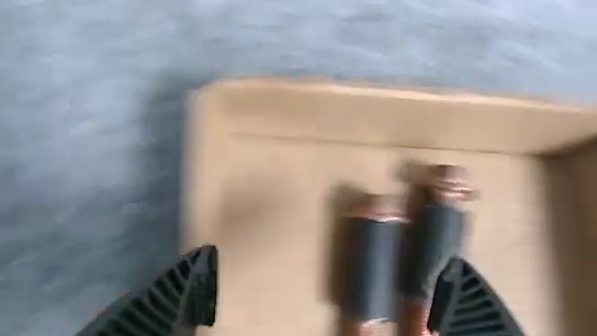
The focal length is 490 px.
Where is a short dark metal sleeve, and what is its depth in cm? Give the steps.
Position in the image: (373, 238)
Opposite edges: (373, 319), (375, 221)
Apparent size = √((375 - 373)² + (319 - 221)²) = 98 px
Real size ≈ 3.3 cm
Distance = focal length × real size / apparent size = 490 × 3.3 / 98 = 16.5 cm
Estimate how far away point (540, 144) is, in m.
0.19
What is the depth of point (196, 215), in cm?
14.5
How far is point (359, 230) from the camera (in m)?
0.17
